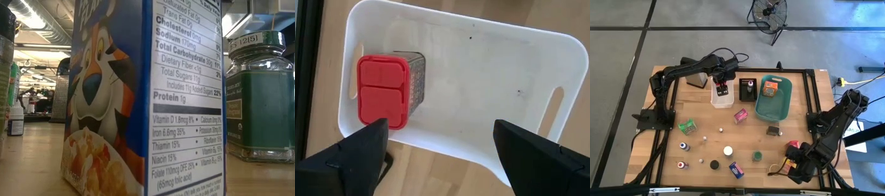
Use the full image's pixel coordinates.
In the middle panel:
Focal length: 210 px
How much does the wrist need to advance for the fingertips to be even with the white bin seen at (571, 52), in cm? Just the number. 6.5
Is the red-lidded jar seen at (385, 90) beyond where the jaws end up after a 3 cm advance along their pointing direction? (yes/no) Yes.
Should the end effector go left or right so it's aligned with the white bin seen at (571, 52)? right
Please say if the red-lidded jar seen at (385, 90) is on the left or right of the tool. left
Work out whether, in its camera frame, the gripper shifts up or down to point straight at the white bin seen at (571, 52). up
